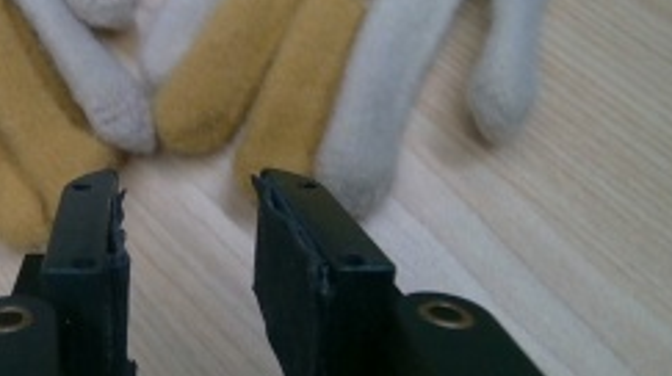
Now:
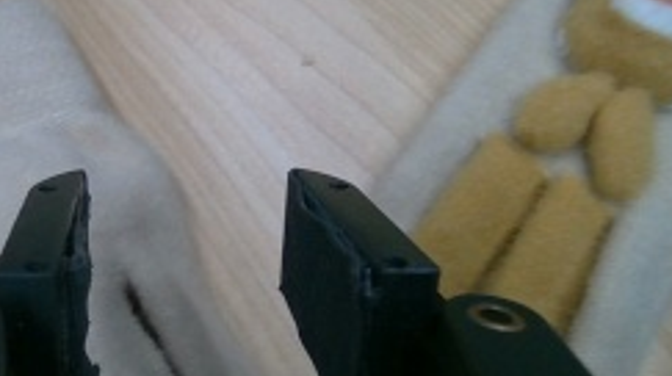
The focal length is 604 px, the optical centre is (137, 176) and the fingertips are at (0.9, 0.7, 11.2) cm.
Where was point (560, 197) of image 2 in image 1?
out of view
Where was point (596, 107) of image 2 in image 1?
out of view
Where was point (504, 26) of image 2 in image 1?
out of view
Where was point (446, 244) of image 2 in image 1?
[217, 52]
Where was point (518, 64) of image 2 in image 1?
out of view
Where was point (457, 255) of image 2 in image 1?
[229, 62]
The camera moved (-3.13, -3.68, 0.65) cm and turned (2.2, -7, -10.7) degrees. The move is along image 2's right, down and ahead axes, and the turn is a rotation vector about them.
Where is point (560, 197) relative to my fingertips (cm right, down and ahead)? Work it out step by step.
Match in image 1: out of view, so can't triangulate
Depth by eye ≈ 15.3 cm
Right of the camera = (x - centre x) * depth / focal length = (560 - 137) * 15.3 / 604 = 10.7 cm
Down from the camera = (y - centre y) * depth / focal length = (197 - 176) * 15.3 / 604 = 0.5 cm
From the fingertips = (right, down, depth) - fingertips = (10.7, 0.5, 15.3) - (0.9, 0.7, 11.2) = (9.8, -0.2, 4.1) cm
Between the fingers? no
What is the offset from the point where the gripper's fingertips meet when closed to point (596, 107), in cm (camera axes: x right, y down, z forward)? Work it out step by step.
Match in image 1: out of view, so can't triangulate
Depth by eye ≈ 15.7 cm
Right of the camera ≈ 12.1 cm
Down from the camera ≈ -1.8 cm
From the fingertips = (right, down, depth) - fingertips = (12.1, -1.8, 15.7) - (0.9, 0.7, 11.2) = (11.2, -2.5, 4.5) cm
Between the fingers? no
